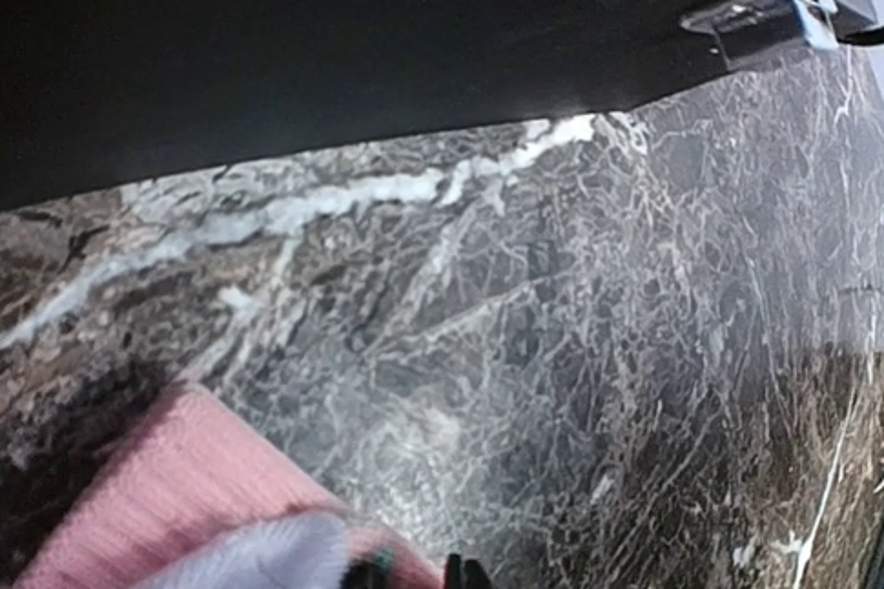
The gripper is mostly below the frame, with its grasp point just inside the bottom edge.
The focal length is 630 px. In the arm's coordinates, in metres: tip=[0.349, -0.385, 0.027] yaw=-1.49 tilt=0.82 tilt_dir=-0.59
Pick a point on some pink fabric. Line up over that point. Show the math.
Pink fabric: pixel (194, 476)
Where the gripper would land: (390, 572)
Gap right in the picture ≈ -0.032 m
Gap up in the picture ≈ 0.019 m
Picture right, in the arm's axes = (cos(yaw), sin(yaw)) = (cos(-1.49), sin(-1.49)) = (0.081, -0.997)
Picture up, in the arm's axes = (-sin(yaw), cos(yaw)) = (0.997, 0.081)
Move = gap right × picture right + gap up × picture up = -0.032 × (0.081, -0.997) + 0.019 × (0.997, 0.081) = (0.016, 0.033) m
New position = tip + move = (0.349, -0.385) + (0.016, 0.033) = (0.365, -0.352) m
Length of the move = √(0.016² + 0.033²) = 0.037 m
Lined up to begin with (within 0.02 m)? 0.037 ≥ 0.02, so no
